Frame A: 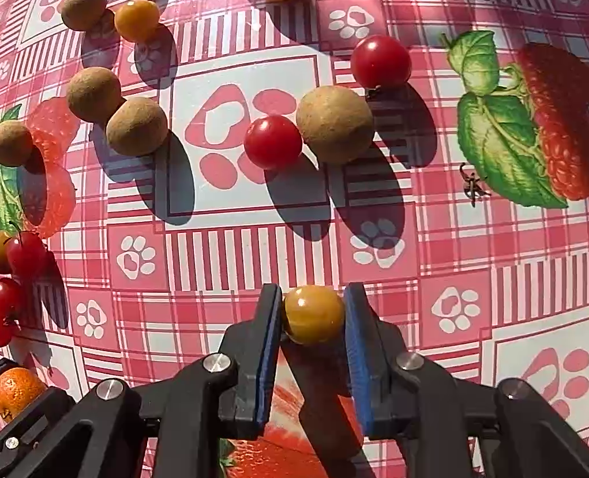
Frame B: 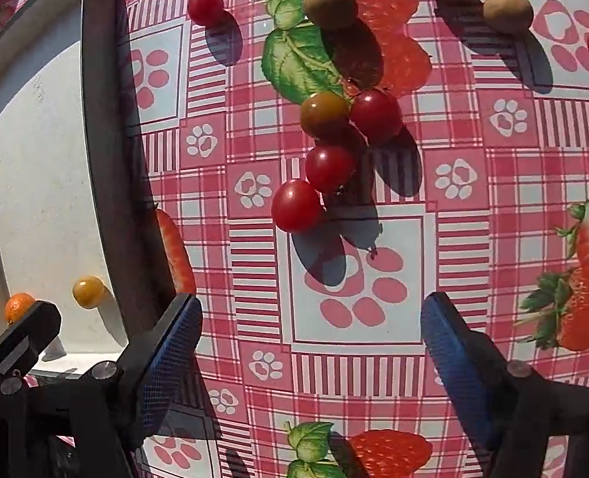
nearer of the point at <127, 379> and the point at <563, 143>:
the point at <127, 379>
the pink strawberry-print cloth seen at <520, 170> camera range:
0.138 m
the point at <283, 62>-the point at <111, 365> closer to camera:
the point at <111, 365>
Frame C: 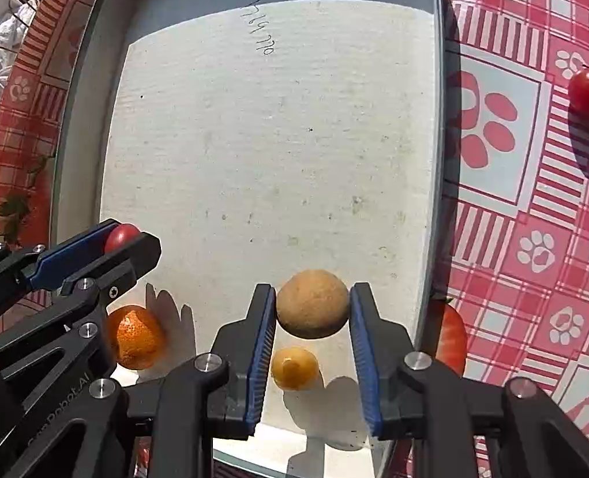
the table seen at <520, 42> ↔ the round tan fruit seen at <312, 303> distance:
0.154 m
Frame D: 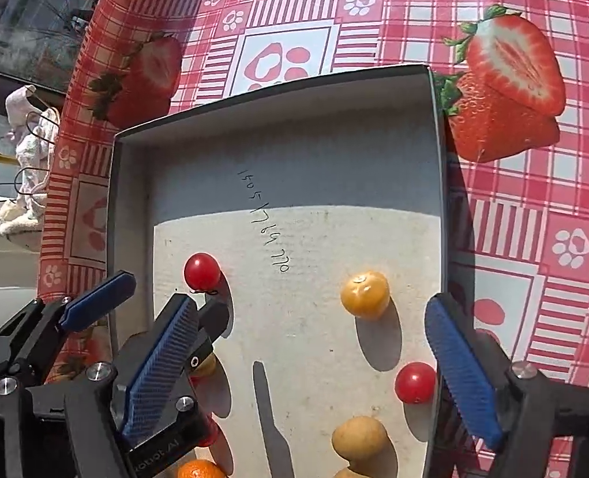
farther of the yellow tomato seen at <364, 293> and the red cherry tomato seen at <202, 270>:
the red cherry tomato
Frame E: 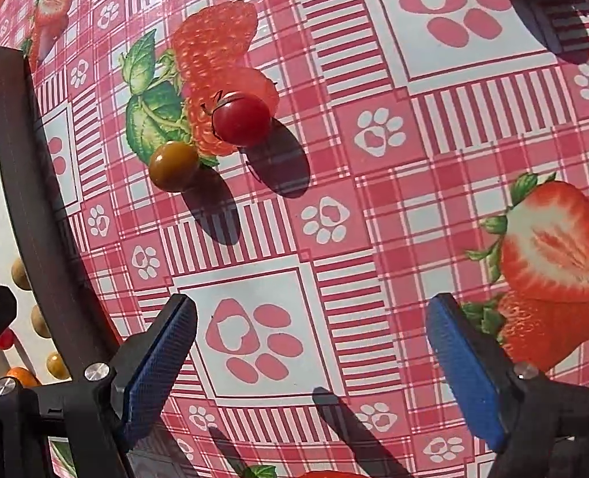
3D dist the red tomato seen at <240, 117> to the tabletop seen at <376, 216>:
0.064 m
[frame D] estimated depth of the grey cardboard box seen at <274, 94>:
0.159 m
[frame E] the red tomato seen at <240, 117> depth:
0.125 m
